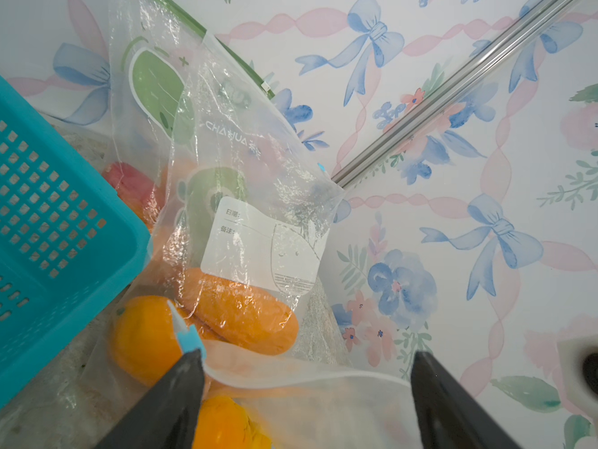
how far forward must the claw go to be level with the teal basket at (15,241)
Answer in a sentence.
Moving straight along its axis, the tool tip reaches the level of the teal basket after 16.3 cm.
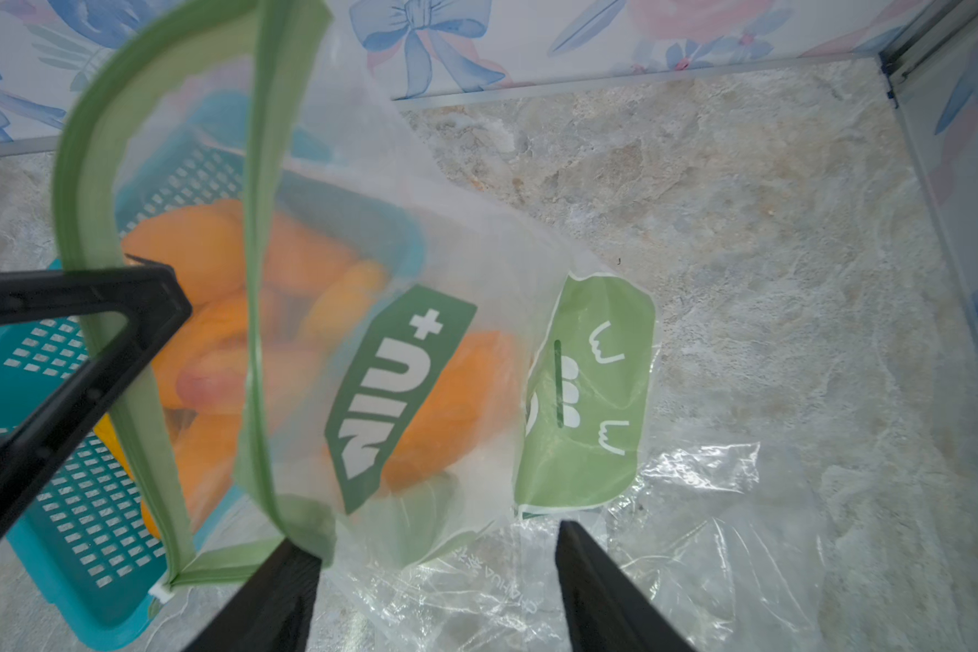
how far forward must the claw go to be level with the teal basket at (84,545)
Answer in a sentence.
Moving straight along its axis, the tool tip reaches the level of the teal basket after 11.6 cm.
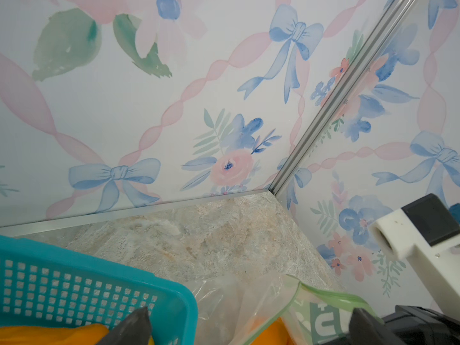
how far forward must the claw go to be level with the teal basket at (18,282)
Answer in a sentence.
Moving straight along its axis, the tool tip reaches the level of the teal basket after 10.5 cm.
